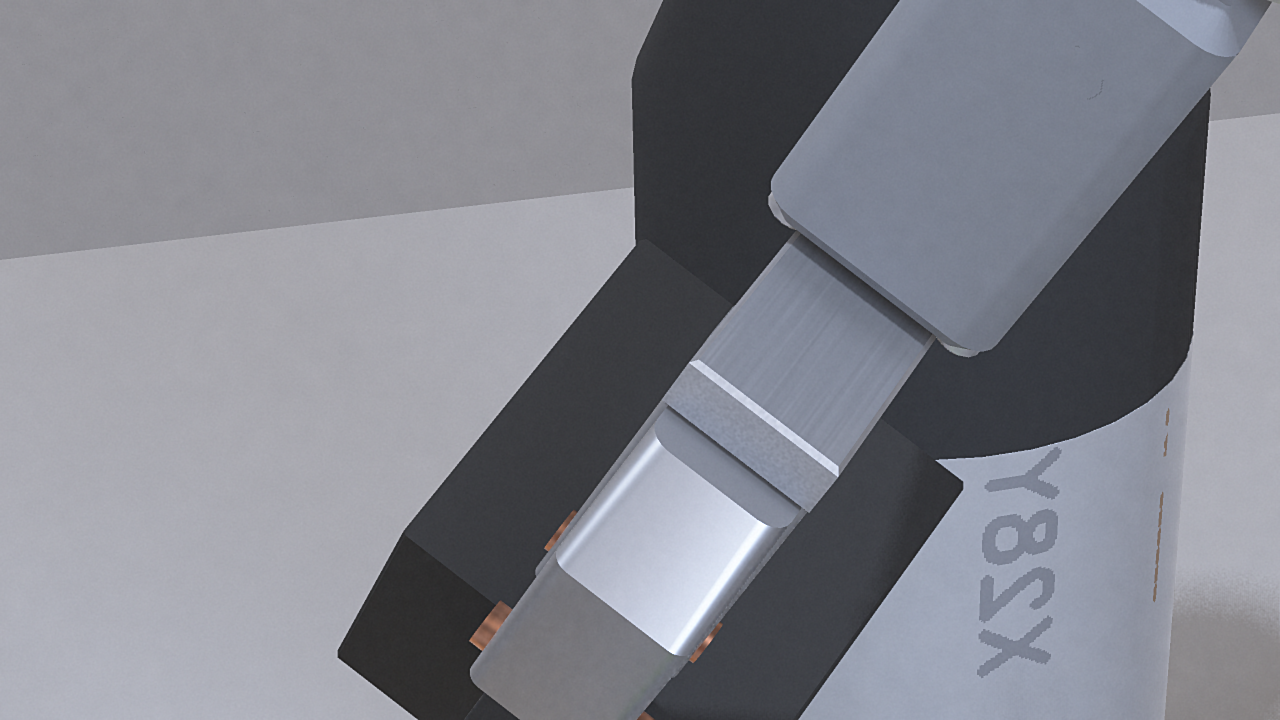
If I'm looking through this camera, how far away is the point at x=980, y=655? About 17.1in
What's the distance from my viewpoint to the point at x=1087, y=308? About 16.3in
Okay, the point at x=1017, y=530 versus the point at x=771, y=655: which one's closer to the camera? The point at x=771, y=655
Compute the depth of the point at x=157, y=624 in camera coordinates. About 25.7in
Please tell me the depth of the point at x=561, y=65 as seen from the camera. About 118.0in
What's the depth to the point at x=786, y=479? About 10.8in
